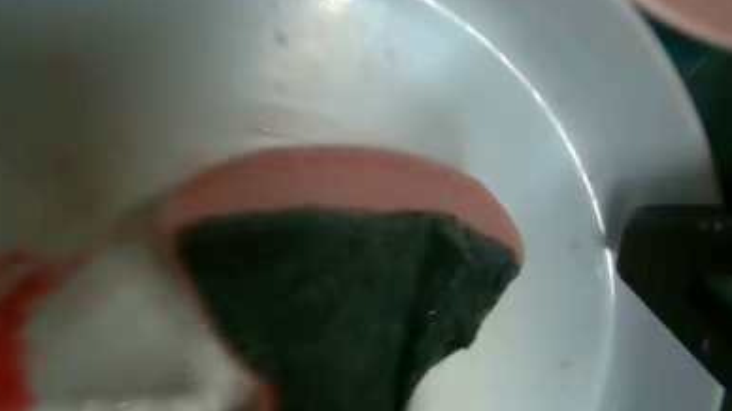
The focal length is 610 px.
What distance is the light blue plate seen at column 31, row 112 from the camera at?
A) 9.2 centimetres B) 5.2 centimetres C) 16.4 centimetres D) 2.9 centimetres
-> A
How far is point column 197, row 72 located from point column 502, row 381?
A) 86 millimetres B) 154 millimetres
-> A
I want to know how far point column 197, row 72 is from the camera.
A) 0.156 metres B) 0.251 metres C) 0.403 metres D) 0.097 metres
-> D
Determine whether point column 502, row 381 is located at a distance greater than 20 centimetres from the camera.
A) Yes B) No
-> B
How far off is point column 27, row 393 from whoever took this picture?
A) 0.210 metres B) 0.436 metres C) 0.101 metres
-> C
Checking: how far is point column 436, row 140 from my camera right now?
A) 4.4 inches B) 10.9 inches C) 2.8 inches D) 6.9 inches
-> A
